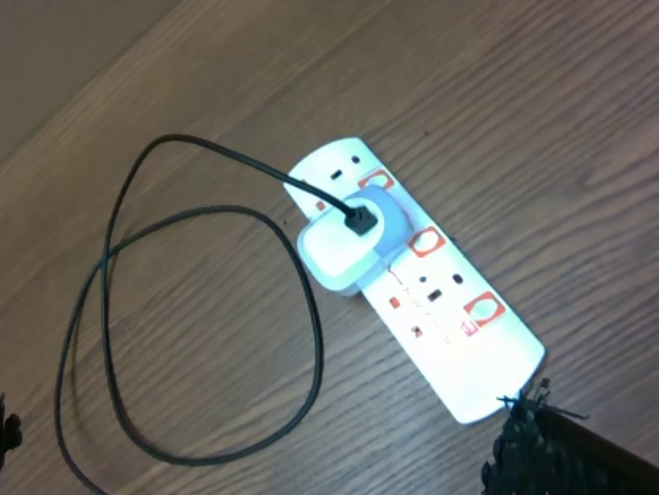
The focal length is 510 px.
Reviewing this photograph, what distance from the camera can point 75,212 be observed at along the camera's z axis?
0.468m

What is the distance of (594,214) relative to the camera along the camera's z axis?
34.0 centimetres

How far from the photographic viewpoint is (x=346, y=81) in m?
0.416

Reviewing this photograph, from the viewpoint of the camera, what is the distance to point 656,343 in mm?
314

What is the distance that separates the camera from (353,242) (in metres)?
0.320

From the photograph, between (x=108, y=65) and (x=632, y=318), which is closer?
(x=632, y=318)

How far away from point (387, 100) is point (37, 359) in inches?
14.94

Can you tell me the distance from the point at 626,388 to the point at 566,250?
3.29 inches

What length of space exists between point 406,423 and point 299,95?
264 mm

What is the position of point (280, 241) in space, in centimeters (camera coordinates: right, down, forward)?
(-3.9, -0.5, 39.7)

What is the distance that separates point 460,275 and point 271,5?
0.992ft

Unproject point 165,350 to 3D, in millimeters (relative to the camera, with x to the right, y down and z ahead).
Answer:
(-133, 83, 402)

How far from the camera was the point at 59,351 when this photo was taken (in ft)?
1.417

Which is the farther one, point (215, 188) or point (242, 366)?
point (215, 188)

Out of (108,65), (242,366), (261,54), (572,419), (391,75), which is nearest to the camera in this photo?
(572,419)

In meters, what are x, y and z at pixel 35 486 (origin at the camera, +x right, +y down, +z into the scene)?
(-0.248, 0.203, 0.405)

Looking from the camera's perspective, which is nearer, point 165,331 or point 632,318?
point 632,318

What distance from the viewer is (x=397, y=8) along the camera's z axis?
0.420 m

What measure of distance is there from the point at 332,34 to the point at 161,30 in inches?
7.34

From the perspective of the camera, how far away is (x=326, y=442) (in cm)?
35.0

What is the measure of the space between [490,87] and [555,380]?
0.200m

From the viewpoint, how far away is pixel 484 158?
1.210 feet

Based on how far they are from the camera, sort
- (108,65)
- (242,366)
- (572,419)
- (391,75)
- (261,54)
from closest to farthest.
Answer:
1. (572,419)
2. (242,366)
3. (391,75)
4. (261,54)
5. (108,65)
